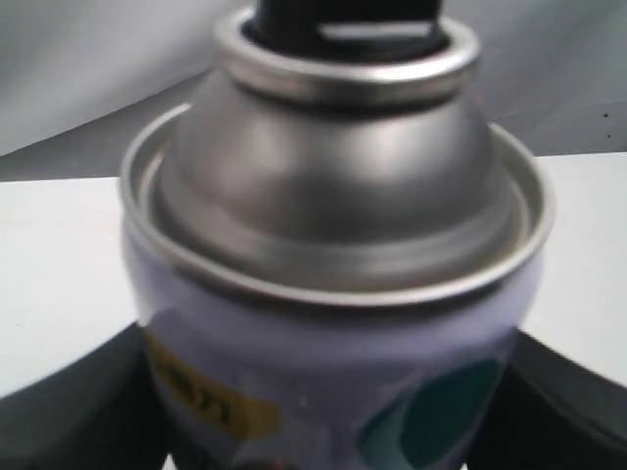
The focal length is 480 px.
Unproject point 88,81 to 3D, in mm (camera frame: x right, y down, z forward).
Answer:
(-237, -140, 517)

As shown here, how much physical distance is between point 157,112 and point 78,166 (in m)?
0.123

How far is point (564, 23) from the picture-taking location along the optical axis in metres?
0.583

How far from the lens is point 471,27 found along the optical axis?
0.570 metres

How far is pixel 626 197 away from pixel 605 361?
153mm

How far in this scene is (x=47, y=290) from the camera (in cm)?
22.8

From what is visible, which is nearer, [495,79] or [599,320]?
[599,320]

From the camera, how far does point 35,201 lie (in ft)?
0.947

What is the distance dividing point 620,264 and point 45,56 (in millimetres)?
527

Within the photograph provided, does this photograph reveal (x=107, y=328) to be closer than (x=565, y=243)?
Yes

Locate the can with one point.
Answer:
(333, 294)

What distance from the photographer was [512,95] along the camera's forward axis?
0.636 metres

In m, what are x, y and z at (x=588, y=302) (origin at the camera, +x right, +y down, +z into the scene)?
(0.133, 0.043, 0.235)

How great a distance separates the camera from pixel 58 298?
22.4cm

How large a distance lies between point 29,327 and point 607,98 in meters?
0.717

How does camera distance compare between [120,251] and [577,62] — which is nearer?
[120,251]

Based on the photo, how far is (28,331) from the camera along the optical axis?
207mm

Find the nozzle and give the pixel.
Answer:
(343,20)

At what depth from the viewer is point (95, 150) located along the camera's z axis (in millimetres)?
578
